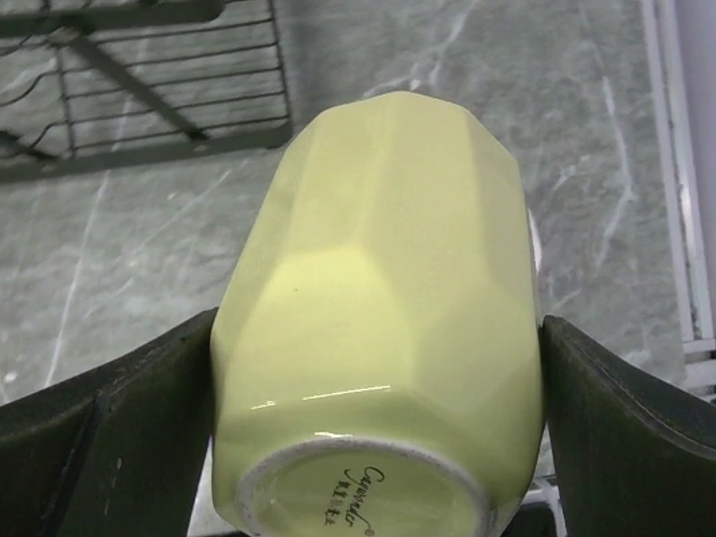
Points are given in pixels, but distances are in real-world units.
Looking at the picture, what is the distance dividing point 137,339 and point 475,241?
37.4 centimetres

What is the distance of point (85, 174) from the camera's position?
43.9 centimetres

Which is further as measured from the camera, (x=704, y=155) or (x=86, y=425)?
(x=704, y=155)

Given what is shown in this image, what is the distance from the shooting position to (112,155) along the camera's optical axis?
0.440 meters

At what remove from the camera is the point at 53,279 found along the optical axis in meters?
0.439

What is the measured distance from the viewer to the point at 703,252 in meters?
0.473

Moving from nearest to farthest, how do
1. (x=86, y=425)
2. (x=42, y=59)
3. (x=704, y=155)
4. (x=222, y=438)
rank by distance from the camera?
1. (x=86, y=425)
2. (x=222, y=438)
3. (x=42, y=59)
4. (x=704, y=155)

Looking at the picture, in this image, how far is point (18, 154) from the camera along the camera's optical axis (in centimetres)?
43.6

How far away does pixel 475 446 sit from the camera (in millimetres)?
100

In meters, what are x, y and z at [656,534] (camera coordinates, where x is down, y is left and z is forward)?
(0.036, -0.040, 0.076)

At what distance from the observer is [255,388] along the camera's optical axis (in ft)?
0.343

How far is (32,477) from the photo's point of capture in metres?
0.075

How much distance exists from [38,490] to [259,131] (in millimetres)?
392

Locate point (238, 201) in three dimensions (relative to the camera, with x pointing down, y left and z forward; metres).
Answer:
(-0.050, 0.088, 0.443)

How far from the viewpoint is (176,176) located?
1.449 ft

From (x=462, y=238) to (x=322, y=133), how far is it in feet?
0.177

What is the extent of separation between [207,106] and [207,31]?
2.22 inches

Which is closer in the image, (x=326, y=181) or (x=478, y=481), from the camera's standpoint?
(x=478, y=481)

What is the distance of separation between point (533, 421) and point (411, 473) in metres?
0.026

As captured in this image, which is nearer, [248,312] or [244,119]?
[248,312]

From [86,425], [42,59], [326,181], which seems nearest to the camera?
[86,425]

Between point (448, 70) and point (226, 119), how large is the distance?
0.174m

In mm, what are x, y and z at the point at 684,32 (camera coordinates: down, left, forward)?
(-200, -277, 467)
